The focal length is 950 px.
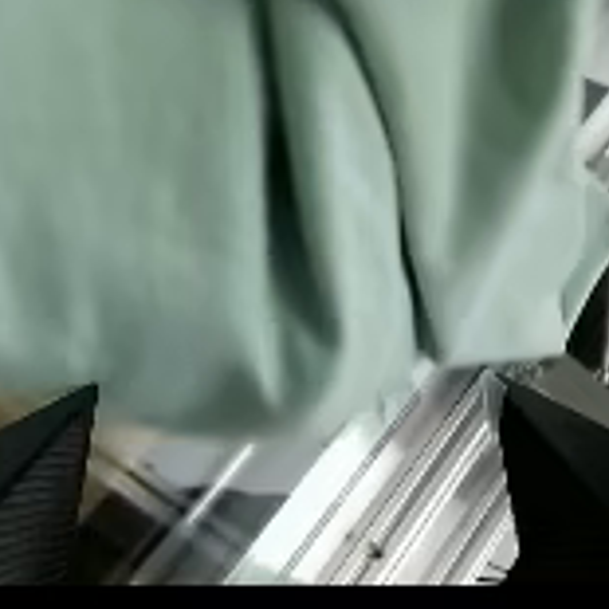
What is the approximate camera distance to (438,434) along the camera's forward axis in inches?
20.12

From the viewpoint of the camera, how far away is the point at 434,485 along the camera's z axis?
0.501 meters

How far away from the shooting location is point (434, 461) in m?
0.504

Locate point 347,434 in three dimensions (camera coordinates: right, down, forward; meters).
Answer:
(0.019, 0.057, 0.419)

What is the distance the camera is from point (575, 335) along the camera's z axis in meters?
0.641

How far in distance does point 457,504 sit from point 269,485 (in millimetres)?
223

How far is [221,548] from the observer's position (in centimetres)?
38.0

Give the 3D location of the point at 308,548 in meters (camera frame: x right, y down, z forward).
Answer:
(0.002, 0.109, 0.428)

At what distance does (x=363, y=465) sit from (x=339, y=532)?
37 mm

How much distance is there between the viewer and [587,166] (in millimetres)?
548

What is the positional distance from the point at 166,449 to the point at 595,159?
336 mm

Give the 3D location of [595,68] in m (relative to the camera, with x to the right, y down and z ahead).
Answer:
(0.160, -0.130, 0.517)

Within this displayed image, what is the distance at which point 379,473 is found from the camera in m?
0.467

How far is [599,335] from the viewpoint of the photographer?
650 millimetres

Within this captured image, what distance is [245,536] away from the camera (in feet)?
1.272
